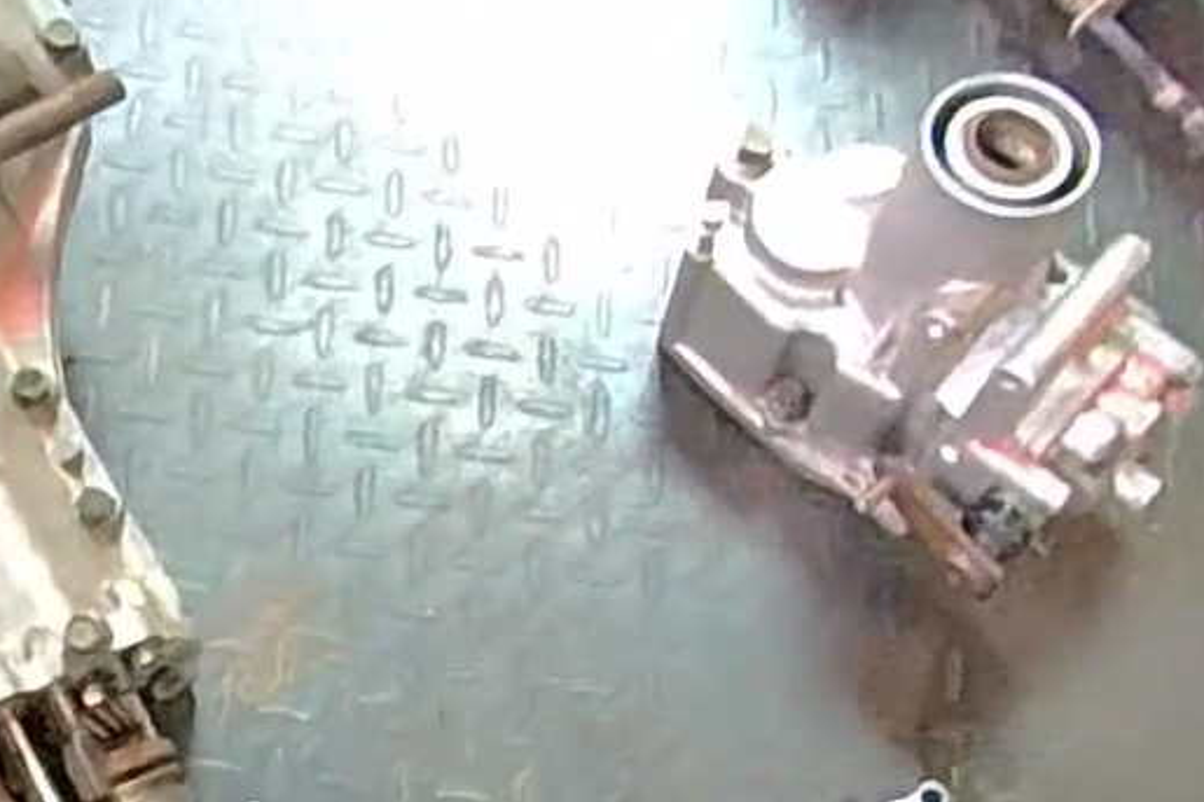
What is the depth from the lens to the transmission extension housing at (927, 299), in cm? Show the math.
Edges: (767, 138), (962, 582)
Actual size across the view ≈ 20.9 cm
Size in pixels = √((962 − 767)² + (582 − 138)²) = 485 px
Focal length ≈ 1470 px
Depth = focal length × actual size ÷ size in pixels = 1470 × 20.9 ÷ 485 = 63.3 cm
